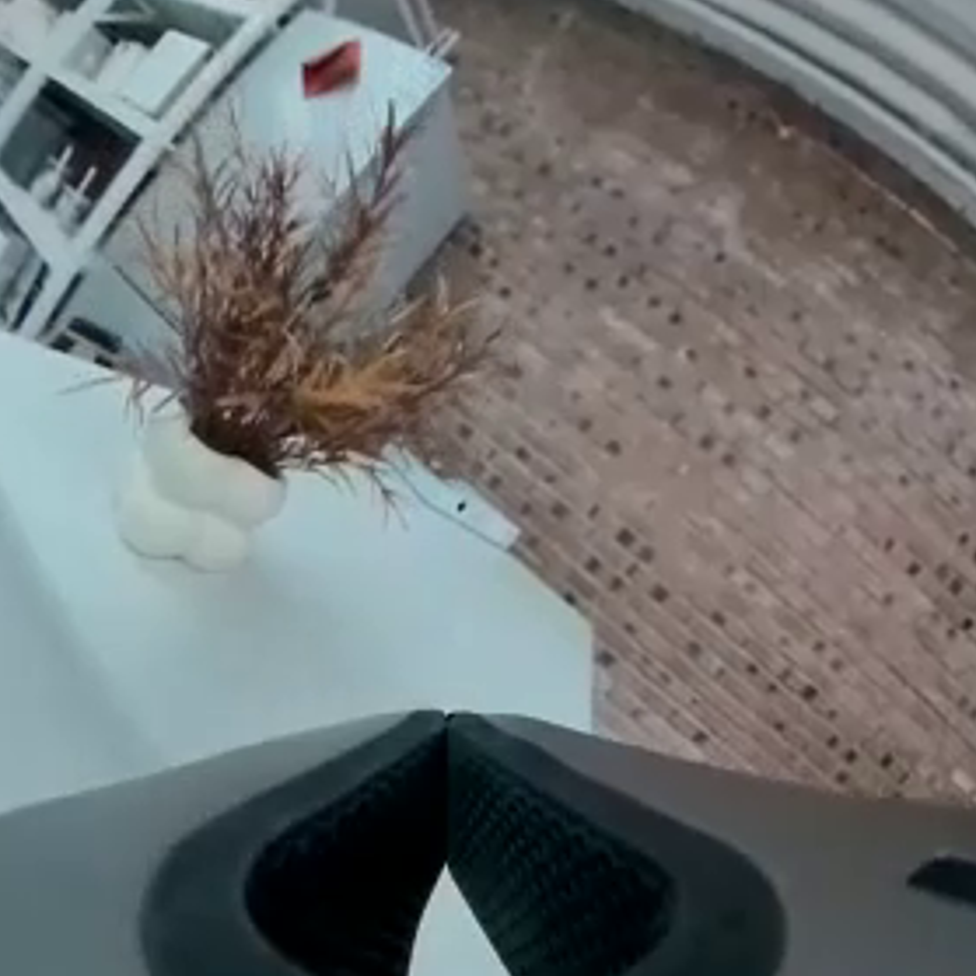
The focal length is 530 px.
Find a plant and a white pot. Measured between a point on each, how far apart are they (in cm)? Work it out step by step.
Plant: at (295, 379), depth ≈ 28.4 cm
White pot: at (194, 501), depth ≈ 30.3 cm
Gap in the image plane ≈ 9.9 cm
Depth gap = 30.3 - 28.4 = 1.9 cm
Straight-line distance = √(gap in the image plane² + depth gap²) = √(9.9² + 1.9²) = 10.1 cm
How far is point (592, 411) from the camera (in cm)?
155.8
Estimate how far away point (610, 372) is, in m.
1.556
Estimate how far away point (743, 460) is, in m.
1.442
